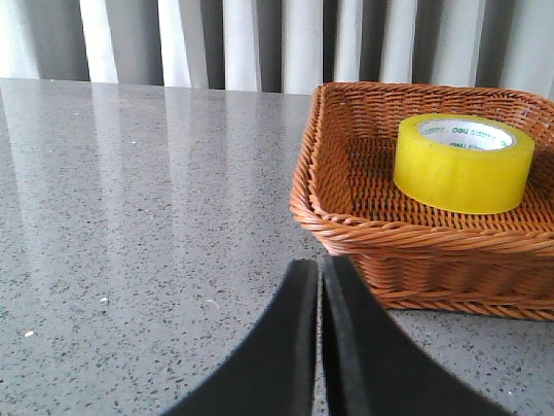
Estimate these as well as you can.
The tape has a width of 10.8 cm.
